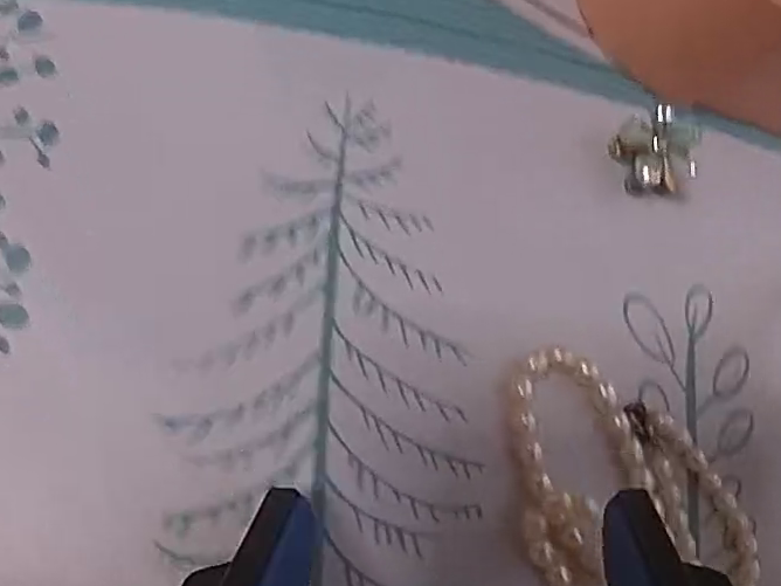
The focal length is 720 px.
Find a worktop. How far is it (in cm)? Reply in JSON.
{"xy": [13, 300], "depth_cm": 12.0}
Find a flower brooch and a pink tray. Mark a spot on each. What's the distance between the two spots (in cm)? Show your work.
Flower brooch: at (656, 153), depth ~ 17.2 cm
Pink tray: at (773, 89), depth ~ 17.6 cm
Offset across the image ~ 4.1 cm
Depth offset = 17.6 - 17.2 = 0.4 cm
Straight-line distance = sqrt(offset across the image**2 + depth offset**2) = sqrt(4.1**2 + 0.4**2) = 4.1 cm
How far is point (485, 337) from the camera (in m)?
0.149
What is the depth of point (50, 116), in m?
0.132
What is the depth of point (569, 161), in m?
0.169
